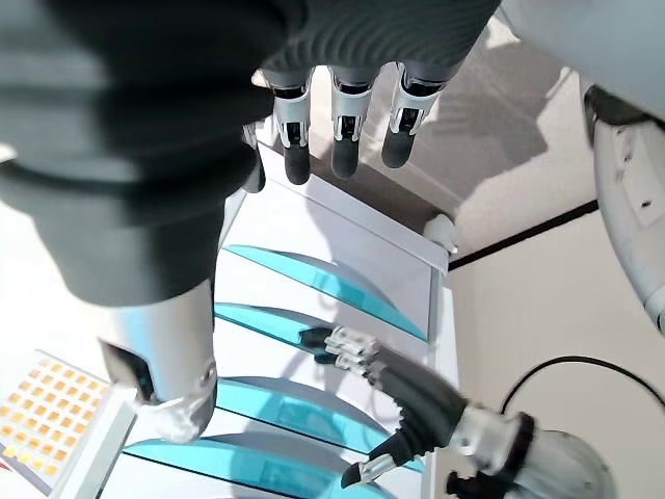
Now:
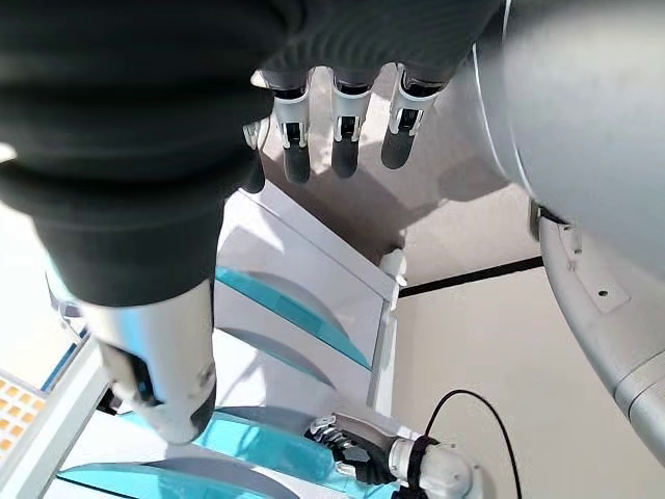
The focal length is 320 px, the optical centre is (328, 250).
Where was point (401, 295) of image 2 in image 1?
[457, 265]
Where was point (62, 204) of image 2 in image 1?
on the gripper
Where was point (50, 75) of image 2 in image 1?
on the gripper
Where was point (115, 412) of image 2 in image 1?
hidden
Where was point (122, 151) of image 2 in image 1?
on the gripper
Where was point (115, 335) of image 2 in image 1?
on the gripper
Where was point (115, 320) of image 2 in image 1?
on the gripper
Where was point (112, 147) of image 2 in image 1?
on the gripper
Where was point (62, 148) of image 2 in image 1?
on the gripper
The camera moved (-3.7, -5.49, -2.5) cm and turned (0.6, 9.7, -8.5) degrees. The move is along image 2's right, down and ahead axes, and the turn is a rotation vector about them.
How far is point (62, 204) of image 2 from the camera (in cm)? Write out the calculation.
Same point in image 1: it moves with the camera, so can't triangulate
Depth ≈ 4.4 cm
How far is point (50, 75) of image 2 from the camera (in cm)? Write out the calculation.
Same point in image 1: it moves with the camera, so can't triangulate
Depth ≈ 3.6 cm
